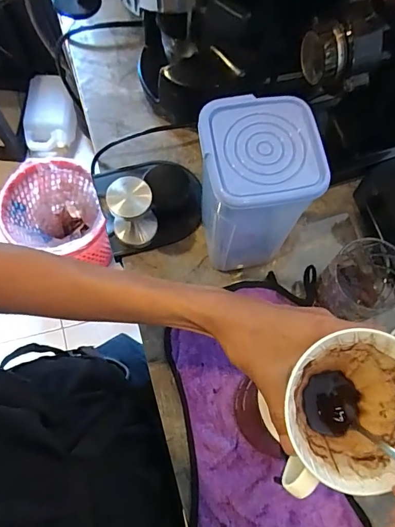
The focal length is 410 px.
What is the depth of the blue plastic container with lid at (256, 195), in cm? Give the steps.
Edge pixels: (251, 96), (251, 268)
Real size ≈ 18.9 cm
Apparent size = 268 − 96 = 172 px
Depth = focal length × real size / apparent size = 410 × 18.9 / 172 = 45.1 cm
